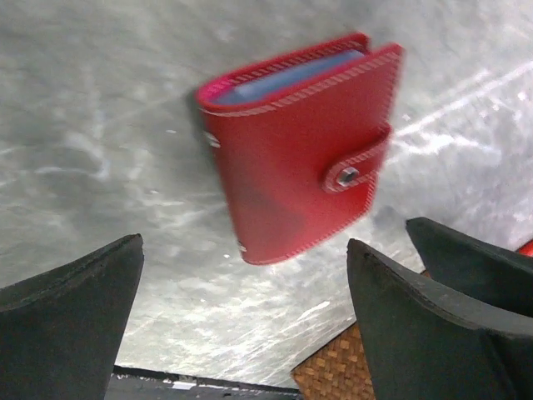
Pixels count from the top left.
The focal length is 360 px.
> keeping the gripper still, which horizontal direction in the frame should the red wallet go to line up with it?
left
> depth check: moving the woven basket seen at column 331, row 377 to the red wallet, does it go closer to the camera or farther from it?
closer
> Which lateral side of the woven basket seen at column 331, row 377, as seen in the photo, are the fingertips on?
left
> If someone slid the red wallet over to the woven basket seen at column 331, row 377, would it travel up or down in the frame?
down
